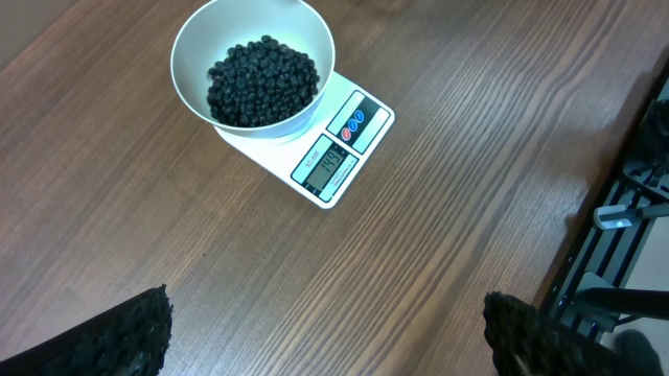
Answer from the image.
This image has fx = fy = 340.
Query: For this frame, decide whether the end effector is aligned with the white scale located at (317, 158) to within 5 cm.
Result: No
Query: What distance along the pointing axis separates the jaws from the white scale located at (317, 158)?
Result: 0.308 m
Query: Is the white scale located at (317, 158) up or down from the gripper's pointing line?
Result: Down
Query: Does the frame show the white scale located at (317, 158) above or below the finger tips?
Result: Above
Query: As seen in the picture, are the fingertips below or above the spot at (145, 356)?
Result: Above
